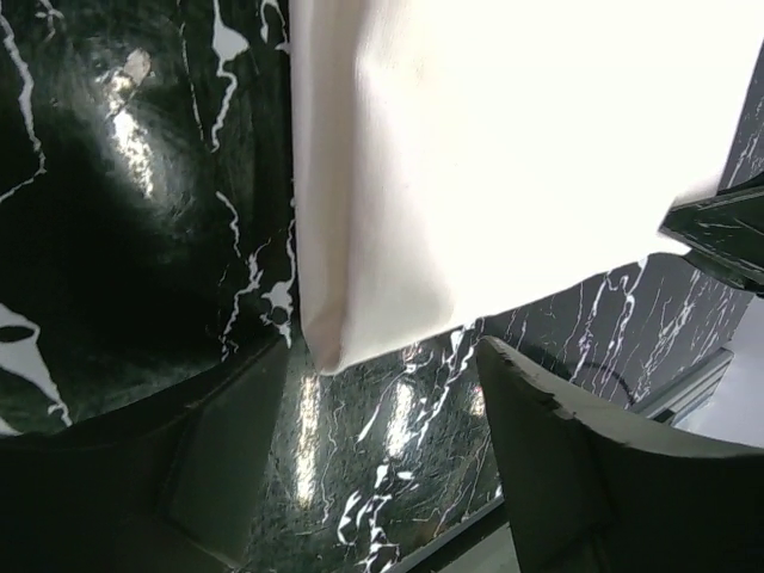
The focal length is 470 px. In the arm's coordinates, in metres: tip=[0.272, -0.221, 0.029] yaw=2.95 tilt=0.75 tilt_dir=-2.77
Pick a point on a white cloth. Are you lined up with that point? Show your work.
White cloth: at (449, 193)
Going straight down, the gripper lands at: (377, 351)
Error right in the image ≈ 0.020 m
Error up in the image ≈ 0.050 m
Image right, in the arm's axes = (cos(yaw), sin(yaw)) = (cos(2.95), sin(2.95)) = (-0.982, 0.190)
Image up, in the arm's axes = (-sin(yaw), cos(yaw)) = (-0.190, -0.982)
Move = error right · image right + error up · image up = 0.020 · (-0.982, 0.190) + 0.050 · (-0.190, -0.982) = (-0.029, -0.045) m
New position = tip + move = (0.272, -0.221) + (-0.029, -0.045) = (0.243, -0.266) m
Length of the move = √((-0.029)² + (-0.045)²) = 0.054 m
Lined up (within 0.02 m)? 0.054 ≥ 0.02, so no
